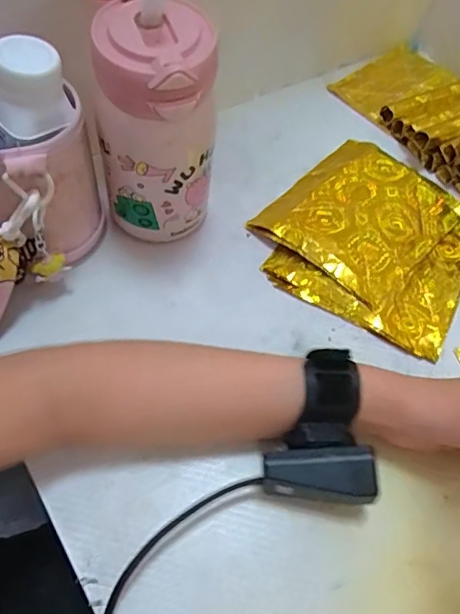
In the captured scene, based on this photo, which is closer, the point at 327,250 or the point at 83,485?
the point at 83,485

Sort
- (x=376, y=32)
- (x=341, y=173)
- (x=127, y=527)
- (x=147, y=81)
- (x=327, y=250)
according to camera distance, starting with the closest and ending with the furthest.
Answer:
(x=147, y=81) → (x=127, y=527) → (x=327, y=250) → (x=341, y=173) → (x=376, y=32)

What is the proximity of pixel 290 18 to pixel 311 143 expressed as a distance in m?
0.111

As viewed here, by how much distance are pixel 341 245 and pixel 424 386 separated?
0.472ft

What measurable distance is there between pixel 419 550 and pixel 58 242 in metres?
0.325

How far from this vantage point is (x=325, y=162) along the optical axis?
500 millimetres

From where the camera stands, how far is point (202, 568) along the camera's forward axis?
326 millimetres

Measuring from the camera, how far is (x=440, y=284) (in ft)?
1.440

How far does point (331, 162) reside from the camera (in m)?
0.497

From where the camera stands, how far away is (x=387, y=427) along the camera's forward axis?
0.337 metres

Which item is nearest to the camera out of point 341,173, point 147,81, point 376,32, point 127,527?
point 147,81

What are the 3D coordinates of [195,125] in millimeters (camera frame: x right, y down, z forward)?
(-22, -116, 336)

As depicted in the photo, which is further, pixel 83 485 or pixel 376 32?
pixel 376 32

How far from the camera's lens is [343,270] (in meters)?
0.420

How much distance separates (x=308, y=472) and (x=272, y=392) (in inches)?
2.08

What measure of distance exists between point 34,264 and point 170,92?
160 millimetres

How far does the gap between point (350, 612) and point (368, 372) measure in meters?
0.143

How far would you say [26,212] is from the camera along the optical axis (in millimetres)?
337

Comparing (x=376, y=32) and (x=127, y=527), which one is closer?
(x=127, y=527)

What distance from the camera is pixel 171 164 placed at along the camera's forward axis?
35.6cm

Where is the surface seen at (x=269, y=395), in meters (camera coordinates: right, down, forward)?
(0.024, 0.054, 0.323)

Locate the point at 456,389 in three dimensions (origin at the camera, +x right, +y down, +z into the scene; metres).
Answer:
(0.142, 0.052, 0.331)

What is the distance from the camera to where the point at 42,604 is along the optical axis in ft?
1.376
